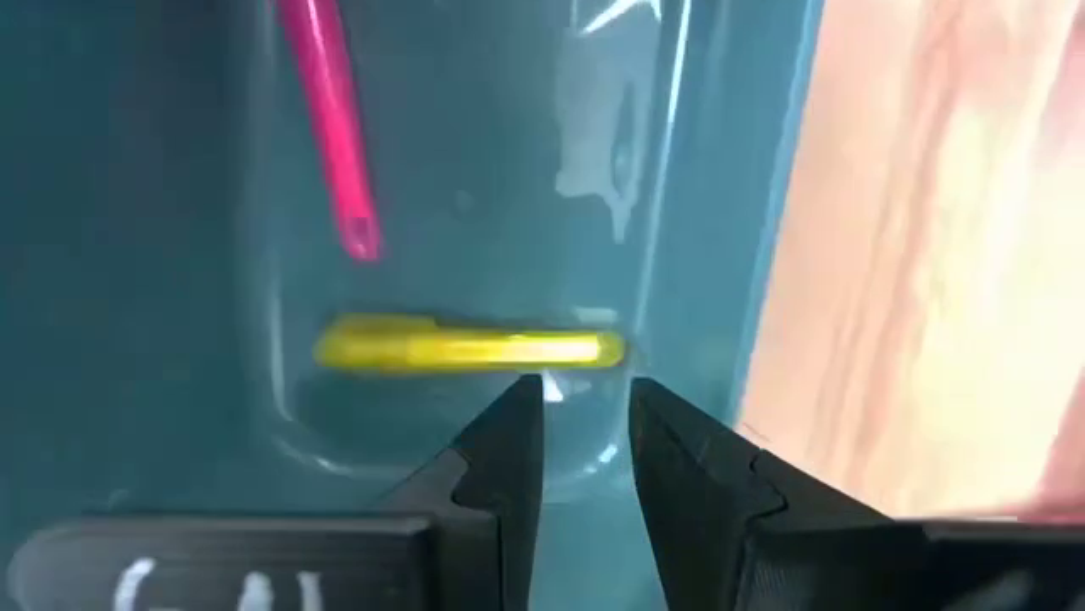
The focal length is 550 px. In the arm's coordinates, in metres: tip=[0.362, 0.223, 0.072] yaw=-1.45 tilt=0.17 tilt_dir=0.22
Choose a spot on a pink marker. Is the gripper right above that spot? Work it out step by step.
Pink marker: at (333, 107)
Where the gripper would land: (583, 341)
Error right in the picture ≈ -0.066 m
Error up in the picture ≈ 0.064 m
Picture right, in the arm's axes = (cos(yaw), sin(yaw)) = (cos(-1.45), sin(-1.45)) = (0.121, -0.993)
Picture up, in the arm's axes = (-sin(yaw), cos(yaw)) = (0.993, 0.121)
Move = error right × picture right + error up × picture up = -0.066 × (0.121, -0.993) + 0.064 × (0.993, 0.121) = (0.056, 0.073) m
Target = tip + move = (0.362, 0.223) + (0.056, 0.073) = (0.418, 0.296) m
Length of the move = √(0.056² + 0.073²) = 0.092 m
Lined up (within 0.02 m)? 0.092 ≥ 0.02, so no
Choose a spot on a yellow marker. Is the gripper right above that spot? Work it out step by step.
Yellow marker: at (382, 341)
Where the gripper would land: (583, 341)
Error right in the picture ≈ -0.058 m
Error up in the picture ≈ 0.001 m
Picture right, in the arm's axes = (cos(yaw), sin(yaw)) = (cos(-1.45), sin(-1.45)) = (0.121, -0.993)
Picture up, in the arm's axes = (-sin(yaw), cos(yaw)) = (0.993, 0.121)
Move = error right × picture right + error up × picture up = -0.058 × (0.121, -0.993) + 0.001 × (0.993, 0.121) = (-0.006, 0.058) m
Target = tip + move = (0.362, 0.223) + (-0.006, 0.058) = (0.356, 0.281) m
Length of the move = √((-0.006)² + 0.058²) = 0.058 m
Lined up (within 0.02 m)? 0.058 ≥ 0.02, so no
